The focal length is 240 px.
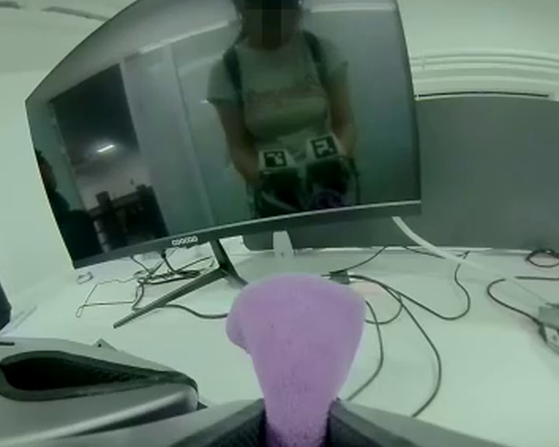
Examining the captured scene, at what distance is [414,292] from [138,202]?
405 mm

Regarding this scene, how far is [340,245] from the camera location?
469mm

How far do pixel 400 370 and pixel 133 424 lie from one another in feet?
0.618

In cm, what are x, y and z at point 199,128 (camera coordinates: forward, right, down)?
(29.3, -9.7, -11.9)

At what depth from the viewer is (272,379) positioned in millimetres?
88

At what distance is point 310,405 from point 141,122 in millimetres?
371

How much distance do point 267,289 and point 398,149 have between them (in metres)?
0.224

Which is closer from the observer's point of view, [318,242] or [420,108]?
[420,108]

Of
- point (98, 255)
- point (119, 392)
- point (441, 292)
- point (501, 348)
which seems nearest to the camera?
point (119, 392)

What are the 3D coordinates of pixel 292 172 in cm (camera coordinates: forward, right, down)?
(28.2, 1.5, -5.9)

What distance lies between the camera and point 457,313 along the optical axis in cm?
20.6

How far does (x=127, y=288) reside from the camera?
54.5 centimetres

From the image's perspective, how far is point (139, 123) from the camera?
307 mm

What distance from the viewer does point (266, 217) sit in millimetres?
301

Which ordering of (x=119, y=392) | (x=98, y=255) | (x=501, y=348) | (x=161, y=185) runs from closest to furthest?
(x=119, y=392) → (x=501, y=348) → (x=161, y=185) → (x=98, y=255)

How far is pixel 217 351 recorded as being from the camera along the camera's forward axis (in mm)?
234

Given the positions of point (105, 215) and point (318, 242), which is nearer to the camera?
point (105, 215)

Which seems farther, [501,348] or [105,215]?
[105,215]

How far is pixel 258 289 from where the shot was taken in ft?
0.375

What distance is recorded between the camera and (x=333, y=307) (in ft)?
0.354

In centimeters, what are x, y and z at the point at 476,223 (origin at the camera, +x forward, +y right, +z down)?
(32.3, 31.6, -1.6)

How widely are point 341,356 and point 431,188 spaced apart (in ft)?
1.153

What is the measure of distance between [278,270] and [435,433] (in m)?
0.393
